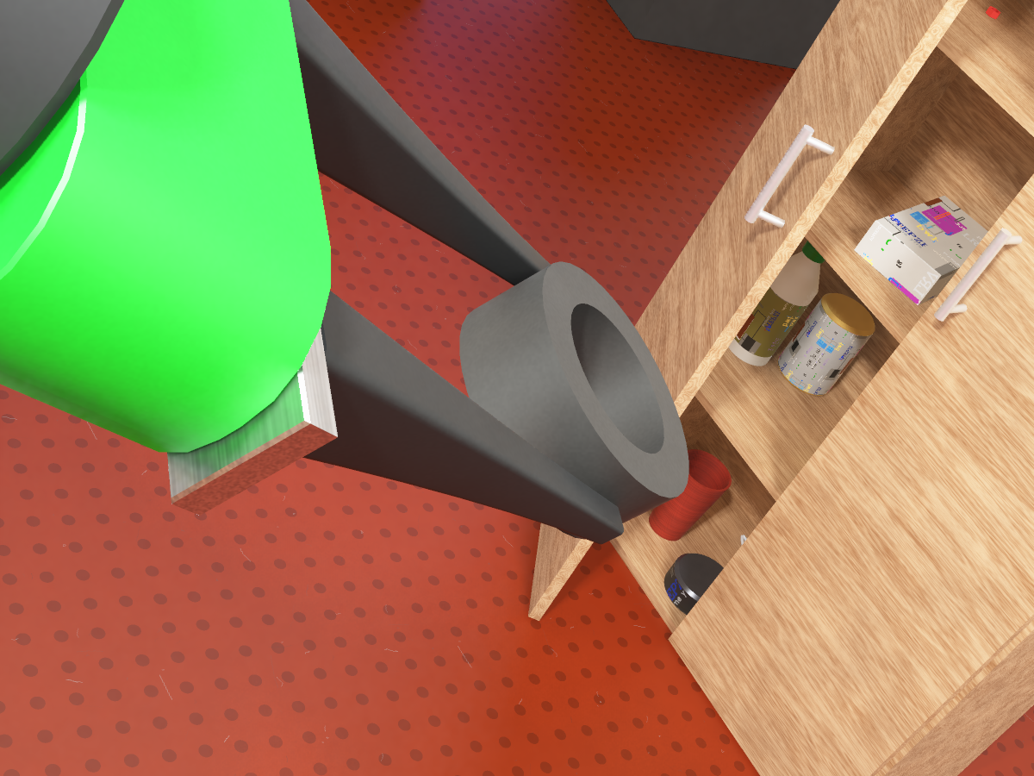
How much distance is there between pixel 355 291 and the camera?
1.987 meters

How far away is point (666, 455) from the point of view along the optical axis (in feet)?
0.920

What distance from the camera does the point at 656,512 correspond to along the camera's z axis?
6.108 ft

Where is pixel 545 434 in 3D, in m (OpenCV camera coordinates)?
(0.005, 0.008, 0.259)

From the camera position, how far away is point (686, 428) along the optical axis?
1.995m

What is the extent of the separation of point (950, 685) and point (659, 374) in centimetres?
124.7

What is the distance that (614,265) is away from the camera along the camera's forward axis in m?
2.322

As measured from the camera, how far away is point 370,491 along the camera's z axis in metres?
1.718

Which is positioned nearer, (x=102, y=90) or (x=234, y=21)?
(x=102, y=90)

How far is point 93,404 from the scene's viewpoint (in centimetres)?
17.1

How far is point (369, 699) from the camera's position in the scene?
4.913 feet

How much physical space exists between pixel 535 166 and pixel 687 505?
831 millimetres

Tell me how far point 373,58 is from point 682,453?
2.281 metres

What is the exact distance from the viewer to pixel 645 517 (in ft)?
6.173

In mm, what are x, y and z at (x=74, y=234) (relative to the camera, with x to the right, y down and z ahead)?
(-46, -16, 151)

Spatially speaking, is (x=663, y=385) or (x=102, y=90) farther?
(x=663, y=385)

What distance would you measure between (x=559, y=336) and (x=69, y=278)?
12.2 centimetres

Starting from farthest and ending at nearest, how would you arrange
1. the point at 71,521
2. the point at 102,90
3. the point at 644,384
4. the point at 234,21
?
the point at 71,521 → the point at 644,384 → the point at 234,21 → the point at 102,90

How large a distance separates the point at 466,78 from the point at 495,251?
2.348 m

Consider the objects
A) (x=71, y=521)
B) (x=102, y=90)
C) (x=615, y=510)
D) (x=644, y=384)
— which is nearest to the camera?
(x=102, y=90)

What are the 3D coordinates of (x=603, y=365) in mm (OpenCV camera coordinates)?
(18, -5, 295)

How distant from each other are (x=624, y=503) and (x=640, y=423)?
0.029 m

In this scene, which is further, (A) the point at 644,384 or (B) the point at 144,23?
(A) the point at 644,384
